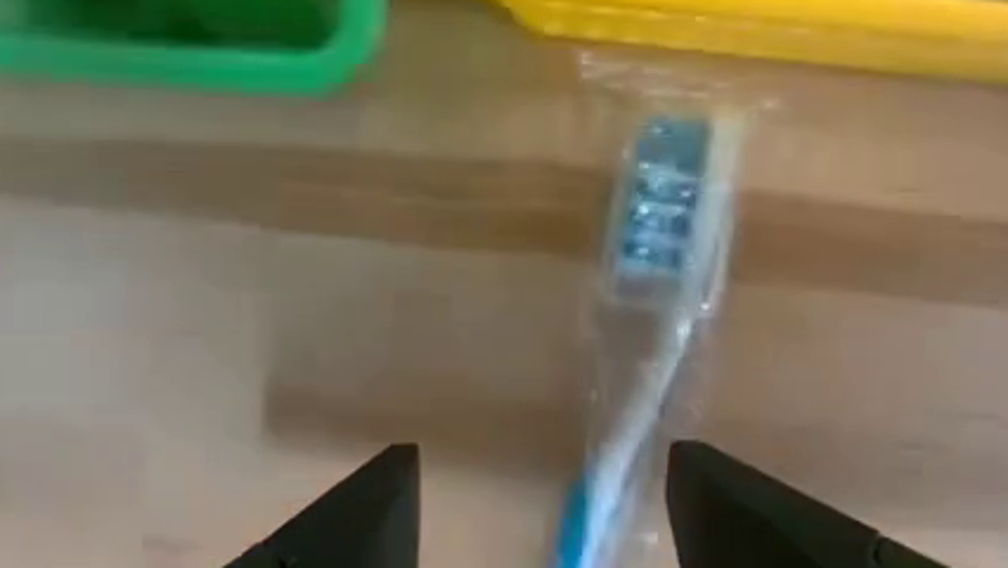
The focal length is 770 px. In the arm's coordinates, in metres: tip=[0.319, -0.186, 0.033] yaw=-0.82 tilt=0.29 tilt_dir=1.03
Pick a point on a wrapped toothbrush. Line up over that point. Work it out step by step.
Wrapped toothbrush: pixel (623, 412)
Where the gripper would land: (554, 416)
Gap right in the image ≈ 0.013 m
Gap up in the image ≈ 0.001 m
Image right, in the arm's axes = (cos(yaw), sin(yaw)) = (cos(-0.82), sin(-0.82)) = (0.682, -0.731)
Image up, in the arm's axes = (-sin(yaw), cos(yaw)) = (0.731, 0.682)
Move = gap right * image right + gap up * image up = 0.013 * (0.682, -0.731) + 0.001 * (0.731, 0.682) = (0.010, -0.009) m
Target = tip + move = (0.319, -0.186) + (0.010, -0.009) = (0.329, -0.195) m
Distance to move = sqrt(0.010^2 + (-0.009)^2) = 0.013 m
Lined up already (within 0.02 m)? 0.013 < 0.02, so yes
